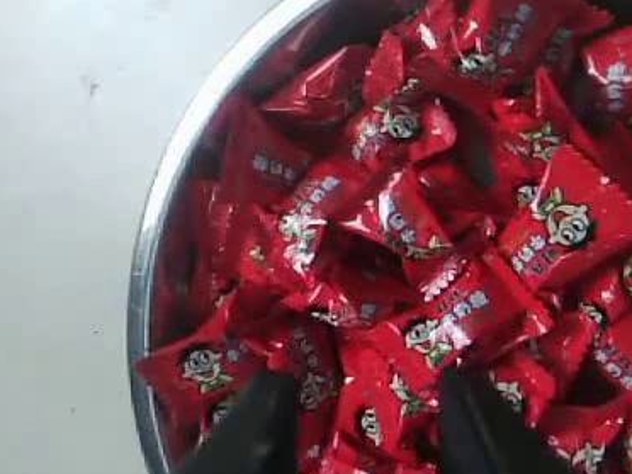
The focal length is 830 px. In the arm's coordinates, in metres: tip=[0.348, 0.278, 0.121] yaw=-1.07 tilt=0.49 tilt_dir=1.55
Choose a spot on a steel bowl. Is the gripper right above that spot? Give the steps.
Steel bowl: pixel (313, 21)
Going straight down, the gripper lands at: (542, 282)
Offset right in the image ≈ -0.067 m
Offset up in the image ≈ 0.070 m
Image right, in the arm's axes = (cos(yaw), sin(yaw)) = (cos(-1.07), sin(-1.07)) = (0.480, -0.877)
Image up, in the arm's axes = (-sin(yaw), cos(yaw)) = (0.877, 0.480)
Move = offset right × image right + offset up × image up = -0.067 × (0.480, -0.877) + 0.070 × (0.877, 0.480) = (0.029, 0.092) m
New position = tip + move = (0.348, 0.278) + (0.029, 0.092) = (0.377, 0.370) m
Distance to move = √(0.029² + 0.092²) = 0.096 m
Lined up (within 0.02 m)? 0.096 ≥ 0.02, so no
